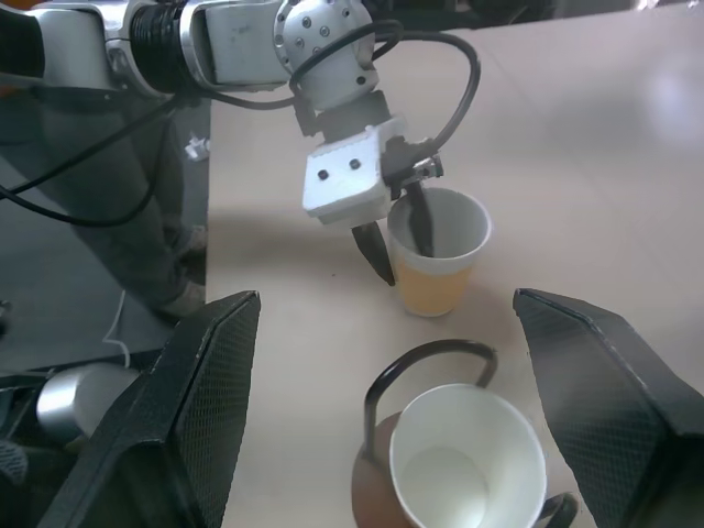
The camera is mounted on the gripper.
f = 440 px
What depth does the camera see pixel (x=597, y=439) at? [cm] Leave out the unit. 7.2
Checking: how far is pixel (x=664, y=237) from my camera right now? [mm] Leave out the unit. 410
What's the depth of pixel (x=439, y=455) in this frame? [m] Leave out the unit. 0.293
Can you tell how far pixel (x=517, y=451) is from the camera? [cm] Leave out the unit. 23.1
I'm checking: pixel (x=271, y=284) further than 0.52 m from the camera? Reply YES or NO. NO
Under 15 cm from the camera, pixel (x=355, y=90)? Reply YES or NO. NO
